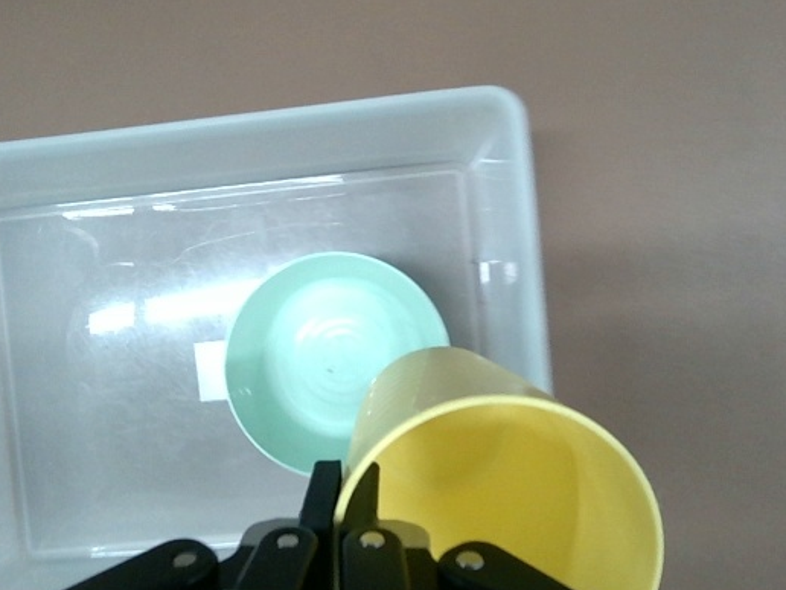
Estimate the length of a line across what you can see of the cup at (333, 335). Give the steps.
Real size ≈ 12.6 cm
Endpoints: (245, 434), (393, 268)
Size in the image = √((393 − 245)² + (434 − 268)²) = 222 px
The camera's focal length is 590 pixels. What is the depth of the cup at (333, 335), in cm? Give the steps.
Distance from the camera = focal length × real size ÷ size in the image = 590 × 12.6 ÷ 222 = 33.5 cm
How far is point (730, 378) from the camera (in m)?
0.34
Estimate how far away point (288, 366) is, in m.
0.35
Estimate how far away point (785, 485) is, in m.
0.34
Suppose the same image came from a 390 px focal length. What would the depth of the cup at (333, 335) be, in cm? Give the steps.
Distance from the camera = focal length × real size ÷ size in the image = 390 × 12.6 ÷ 222 = 22.1 cm
